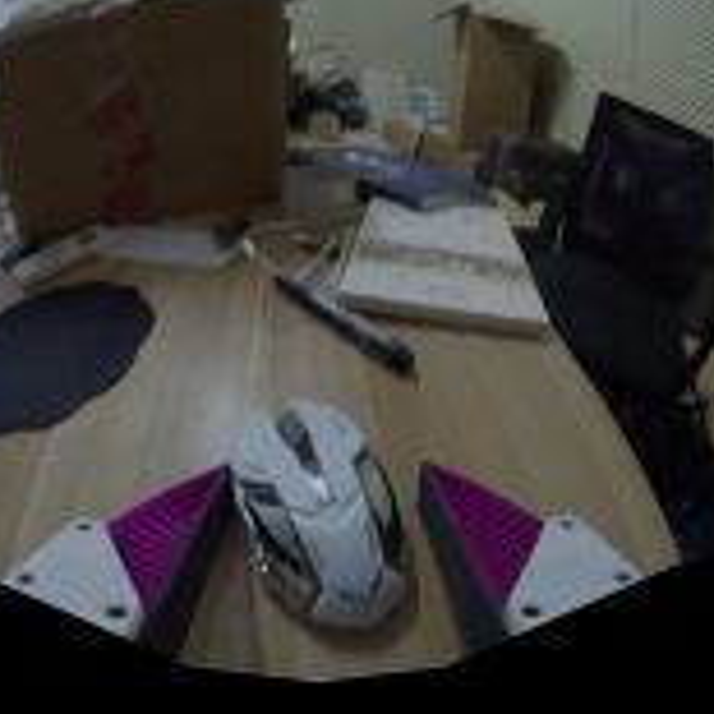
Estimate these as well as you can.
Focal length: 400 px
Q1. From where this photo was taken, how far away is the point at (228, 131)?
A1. About 42.6 centimeters.

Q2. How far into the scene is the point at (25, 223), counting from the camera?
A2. About 40.7 centimeters from the camera.

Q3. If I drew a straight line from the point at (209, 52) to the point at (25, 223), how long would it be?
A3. My estimate is 35.8 centimeters.

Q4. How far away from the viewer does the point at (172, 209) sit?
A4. About 47.2 centimeters from the camera.

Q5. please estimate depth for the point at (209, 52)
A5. About 35.0 centimeters from the camera.

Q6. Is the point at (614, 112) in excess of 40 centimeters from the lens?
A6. Yes

